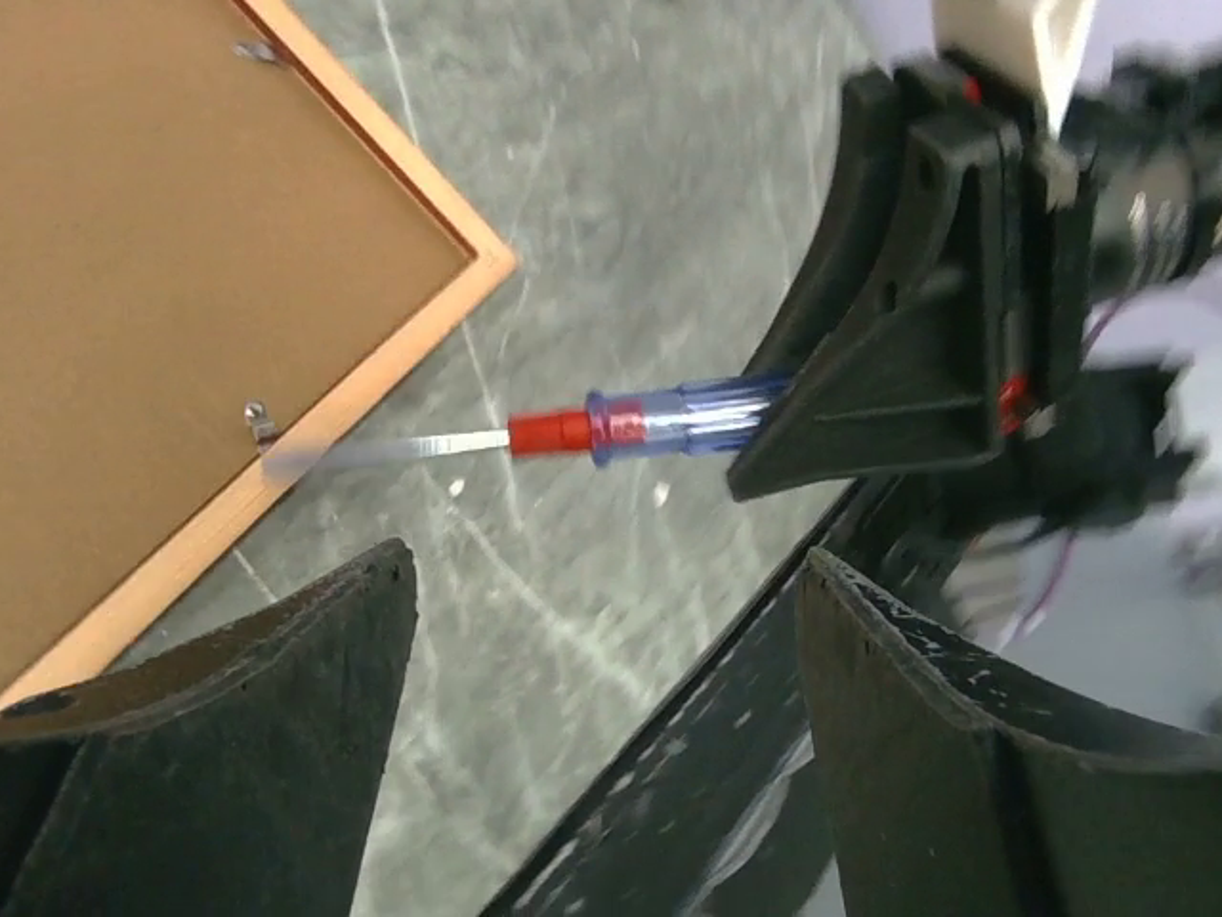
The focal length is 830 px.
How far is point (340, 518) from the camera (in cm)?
31.3
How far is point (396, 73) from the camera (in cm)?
37.5
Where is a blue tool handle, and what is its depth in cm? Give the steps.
Pixel: (694, 419)
Endpoints: (592, 430), (763, 413)
Apparent size = sqrt((763 - 592)^2 + (430 - 413)^2) = 172 px
Actual size ≈ 5.3 cm
Depth = focal length * actual size / apparent size = 830 * 5.3 / 172 = 25.6 cm
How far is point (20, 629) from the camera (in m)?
0.239
